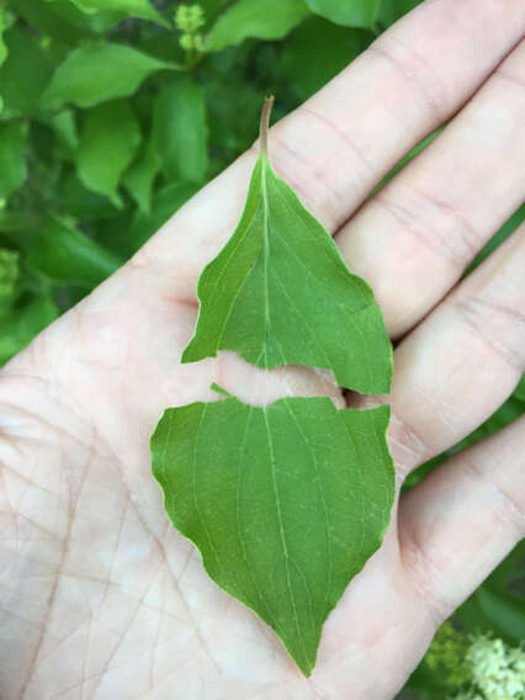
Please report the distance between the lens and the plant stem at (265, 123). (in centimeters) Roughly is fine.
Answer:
22 cm
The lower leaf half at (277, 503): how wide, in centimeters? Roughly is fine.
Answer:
4 cm
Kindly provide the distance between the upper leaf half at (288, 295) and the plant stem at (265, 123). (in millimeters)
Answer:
31 mm
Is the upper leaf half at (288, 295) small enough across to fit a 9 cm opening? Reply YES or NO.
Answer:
YES
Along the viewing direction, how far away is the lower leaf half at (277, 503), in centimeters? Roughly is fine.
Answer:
21 cm
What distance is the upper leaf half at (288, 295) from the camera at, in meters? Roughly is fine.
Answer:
0.22 m
